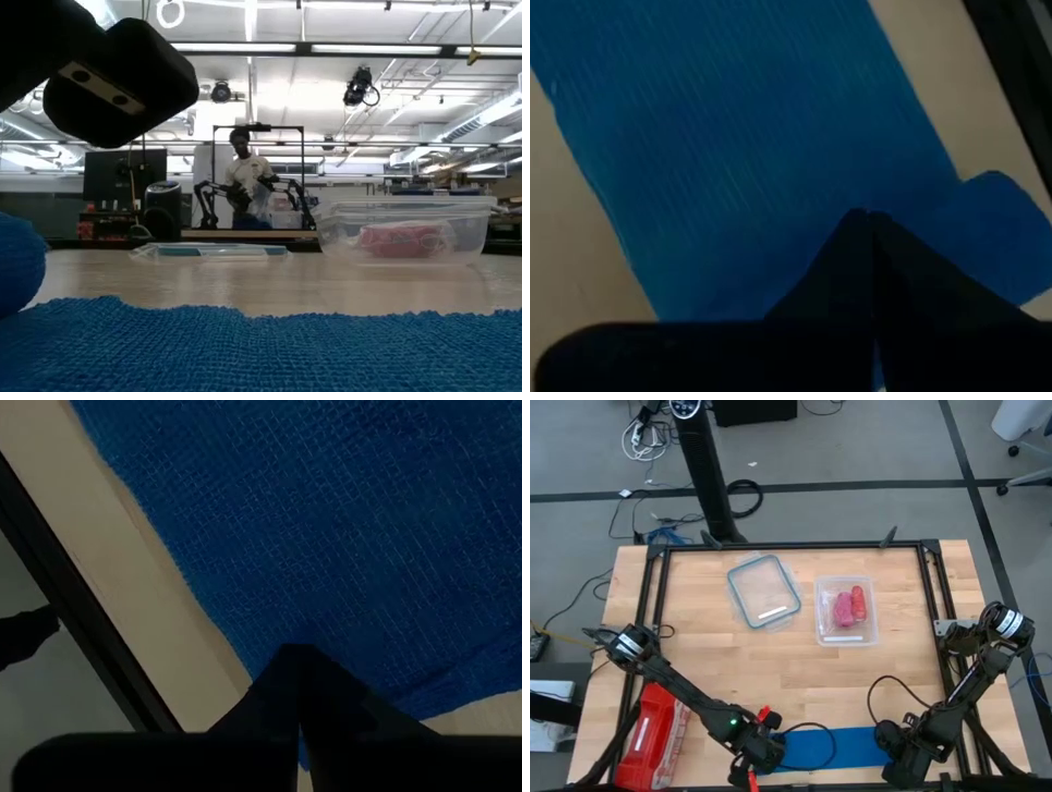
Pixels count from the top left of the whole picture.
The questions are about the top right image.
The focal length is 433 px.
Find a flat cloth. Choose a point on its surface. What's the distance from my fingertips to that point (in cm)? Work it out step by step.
Where the fingertips would meet: at (871, 231), depth ≈ 11.0 cm
Flat cloth: at (801, 200), depth ≈ 13.1 cm
Forward = object depth − fingertip depth = 13.1 − 11.0 = 2.1 cm
Right of the fingertips ≈ -1.9 cm
Down from the fingertips ≈ -0.6 cm
Total distance = √(forward² + right² + down²) = √(2.1² + (-1.9)² + (-0.6)²) = 2.9 cm
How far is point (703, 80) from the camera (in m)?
0.129
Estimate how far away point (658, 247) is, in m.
0.126
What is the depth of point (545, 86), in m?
0.124
